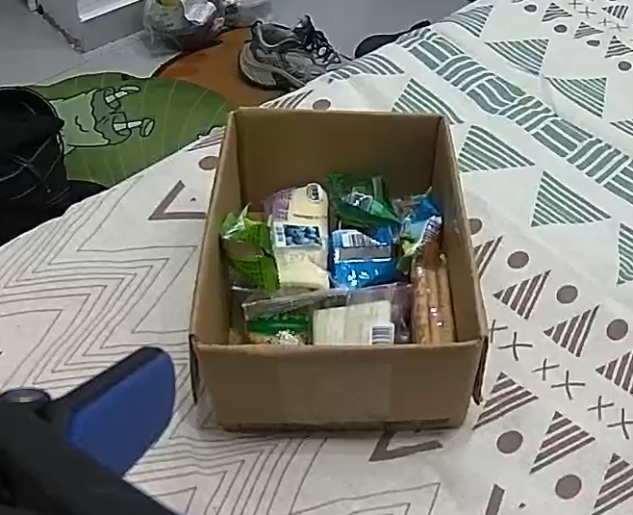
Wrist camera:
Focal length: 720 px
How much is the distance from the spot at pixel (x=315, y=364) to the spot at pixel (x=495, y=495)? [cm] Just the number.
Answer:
13.6
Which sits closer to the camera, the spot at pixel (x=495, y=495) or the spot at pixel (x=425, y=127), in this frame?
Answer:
spot at pixel (x=495, y=495)
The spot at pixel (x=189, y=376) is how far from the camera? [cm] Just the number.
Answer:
41.4
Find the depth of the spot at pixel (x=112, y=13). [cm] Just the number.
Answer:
148.8
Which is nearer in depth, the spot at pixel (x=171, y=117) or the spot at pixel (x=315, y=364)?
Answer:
spot at pixel (x=315, y=364)
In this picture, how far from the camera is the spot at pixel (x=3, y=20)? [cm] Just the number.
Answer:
158.0
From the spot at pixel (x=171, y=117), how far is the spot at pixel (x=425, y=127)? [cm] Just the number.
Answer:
94.3
